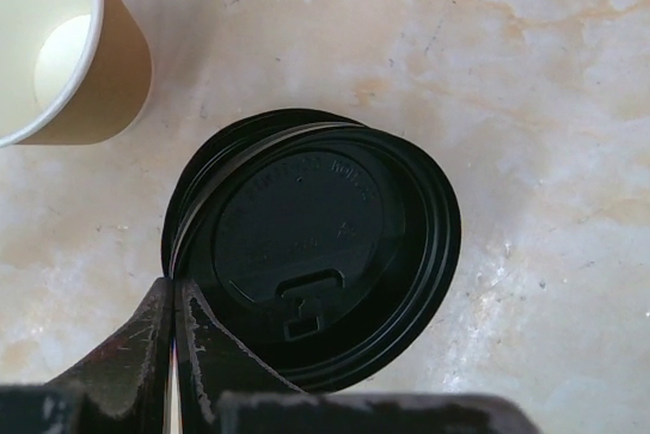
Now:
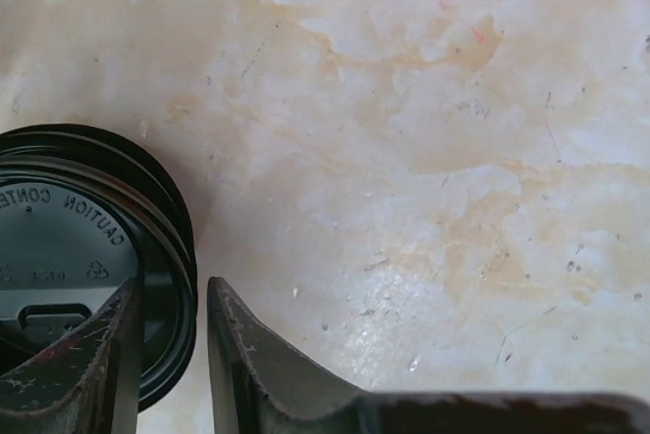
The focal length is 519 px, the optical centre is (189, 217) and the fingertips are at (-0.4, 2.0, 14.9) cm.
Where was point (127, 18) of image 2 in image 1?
[304, 17]
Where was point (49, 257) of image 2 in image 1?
[306, 227]
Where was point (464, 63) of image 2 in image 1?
out of view
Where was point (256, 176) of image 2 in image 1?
[451, 145]
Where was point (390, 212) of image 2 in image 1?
[597, 162]
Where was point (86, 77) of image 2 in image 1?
[269, 76]
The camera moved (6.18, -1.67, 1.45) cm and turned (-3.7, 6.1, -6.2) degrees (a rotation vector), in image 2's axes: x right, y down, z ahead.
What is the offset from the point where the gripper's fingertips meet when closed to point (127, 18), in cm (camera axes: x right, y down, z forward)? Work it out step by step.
Match in image 1: (304, 17)
Lens distortion: small
Corrected for the turn = (304, 17) rotated by (3.7, -6.1, 6.2) degrees = (272, -7)
Disparity in x = 272 - 127 = 145 px
Pixels from centre = 272 - 189 = 83 px
Depth = (focal length · move right - pixels from centre · move ahead) / disparity = (519 · 6.18 - 83 · 1.45) / 145 = (3207.42 - 120.35) / 145 = 3087.07 / 145 = 21.3 cm
Right of the camera = (x - centre x) · depth / focal length = (127 - 189) · 21.3 / 519 = -2.5 cm
Down from the camera = (y - centre y) · depth / focal length = (18 - 217) · 21.3 / 519 = -8.2 cm
From the fingertips = (right, down, depth) - fingertips = (-2.5, -8.2, 21.3) - (-0.4, 2.0, 14.9) = (-2.1, -10.2, 6.4) cm
If I closed now, would that point be between the fingertips? no
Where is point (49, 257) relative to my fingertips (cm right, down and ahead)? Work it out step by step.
Match in image 1: (306, 227)
Lens distortion: small
Corrected for the turn = (306, 227) rotated by (3.7, -6.1, 6.2) degrees = (249, 203)
Disparity in x = 249 - 49 = 200 px
Pixels from centre = 249 - 189 = 60 px
Depth = (focal length · move right - pixels from centre · move ahead) / disparity = (519 · 6.18 - 60 · 1.45) / 200 = (3207.42 - 87) / 200 = 3120.42 / 200 = 15.6 cm
Right of the camera = (x - centre x) · depth / focal length = (49 - 189) · 15.6 / 519 = -4.2 cm
Down from the camera = (y - centre y) · depth / focal length = (257 - 217) · 15.6 / 519 = 1.2 cm
From the fingertips = (right, down, depth) - fingertips = (-4.2, 1.2, 15.6) - (-0.4, 2.0, 14.9) = (-3.8, -0.8, 0.7) cm
If I closed now, would that point be between the fingertips? maybe
